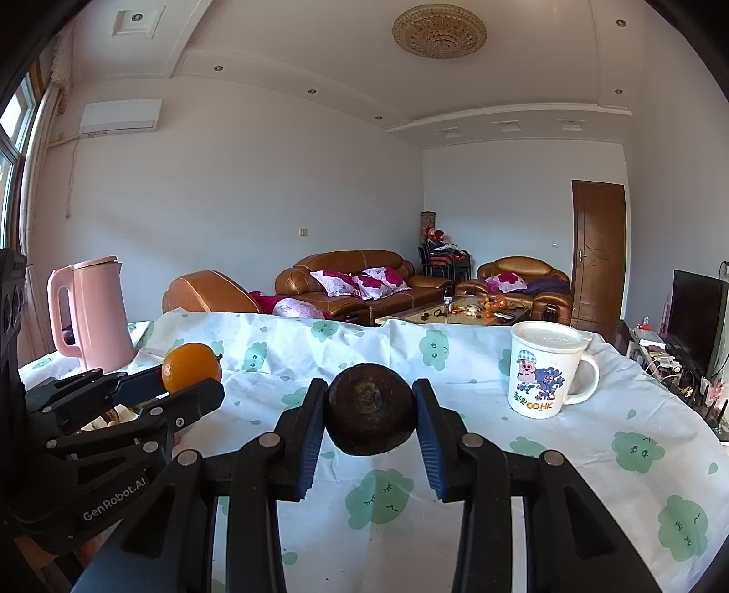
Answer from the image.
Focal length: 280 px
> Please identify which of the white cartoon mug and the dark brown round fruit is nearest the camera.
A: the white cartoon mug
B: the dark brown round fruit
B
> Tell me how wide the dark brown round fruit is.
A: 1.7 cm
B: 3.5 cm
B
